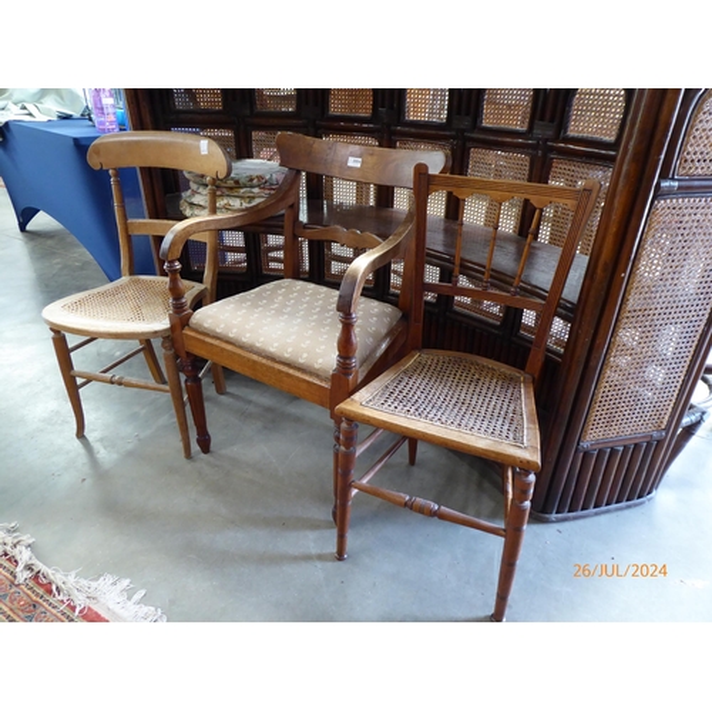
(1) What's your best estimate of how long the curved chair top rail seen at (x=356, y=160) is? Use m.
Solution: 0.42 m.
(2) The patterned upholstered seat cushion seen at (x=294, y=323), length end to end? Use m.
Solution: 0.47 m.
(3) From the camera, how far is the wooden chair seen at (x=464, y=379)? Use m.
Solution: 1.47 m.
